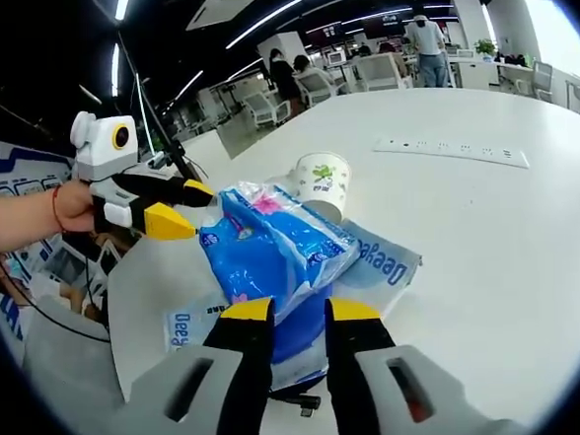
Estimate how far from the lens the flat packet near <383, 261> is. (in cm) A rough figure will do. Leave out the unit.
13

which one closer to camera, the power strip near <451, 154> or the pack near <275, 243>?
pack

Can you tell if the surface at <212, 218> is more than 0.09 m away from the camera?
Yes.

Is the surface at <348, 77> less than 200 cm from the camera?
No.

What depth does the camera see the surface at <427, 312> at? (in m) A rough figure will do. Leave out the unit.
0.12

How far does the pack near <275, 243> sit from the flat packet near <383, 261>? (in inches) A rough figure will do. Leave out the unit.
3

